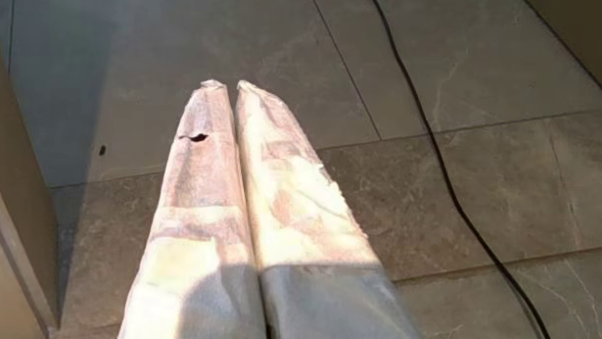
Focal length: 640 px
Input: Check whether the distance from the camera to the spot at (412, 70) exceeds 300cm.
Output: No
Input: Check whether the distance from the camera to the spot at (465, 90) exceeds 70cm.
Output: Yes
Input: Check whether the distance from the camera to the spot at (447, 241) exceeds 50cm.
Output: Yes
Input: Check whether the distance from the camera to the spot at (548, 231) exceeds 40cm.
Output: Yes
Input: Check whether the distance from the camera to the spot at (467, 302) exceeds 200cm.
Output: No
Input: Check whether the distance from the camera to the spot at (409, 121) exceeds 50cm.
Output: Yes
